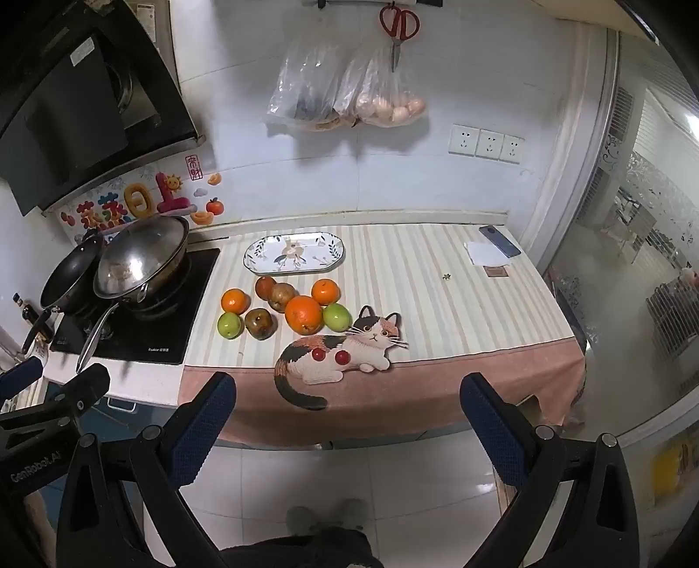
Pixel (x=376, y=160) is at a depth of 0.69 m.
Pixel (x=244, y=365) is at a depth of 0.53 m.
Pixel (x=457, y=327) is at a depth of 0.58 m.
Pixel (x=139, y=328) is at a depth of 0.58 m.
